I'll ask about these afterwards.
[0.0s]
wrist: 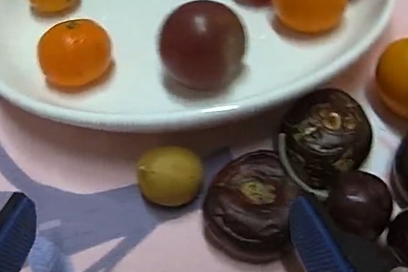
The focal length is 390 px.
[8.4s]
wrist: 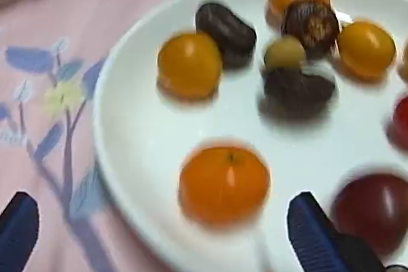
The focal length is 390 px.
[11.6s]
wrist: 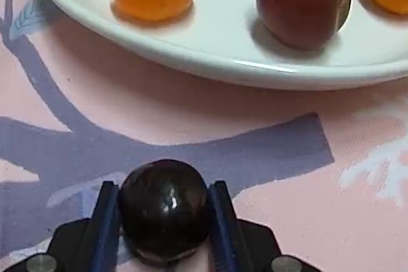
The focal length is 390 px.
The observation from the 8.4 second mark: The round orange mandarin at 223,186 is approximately 3.8 cm in width.
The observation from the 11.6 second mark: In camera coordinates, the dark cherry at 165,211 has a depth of 10.6 cm.
